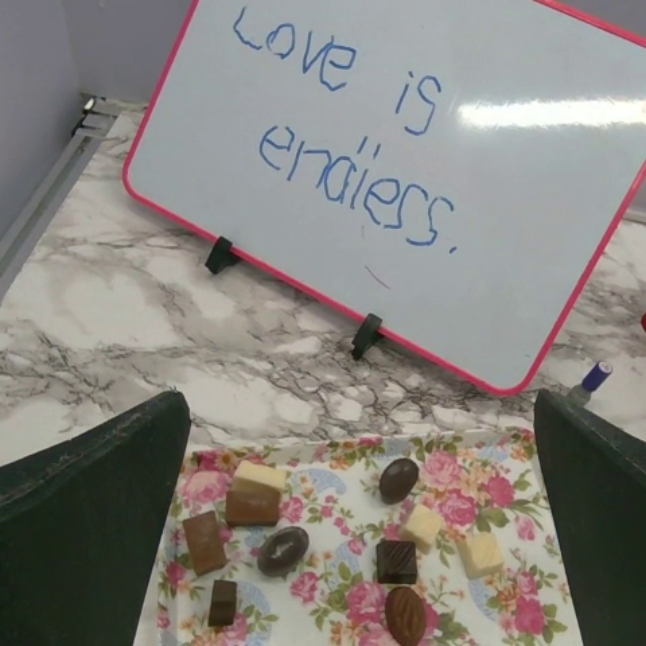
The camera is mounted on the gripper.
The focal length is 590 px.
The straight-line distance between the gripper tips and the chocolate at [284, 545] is 0.26 m.
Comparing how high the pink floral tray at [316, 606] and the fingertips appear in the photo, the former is lower.
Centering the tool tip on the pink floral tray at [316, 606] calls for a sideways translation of 0.04 m left.
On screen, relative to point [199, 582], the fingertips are higher.
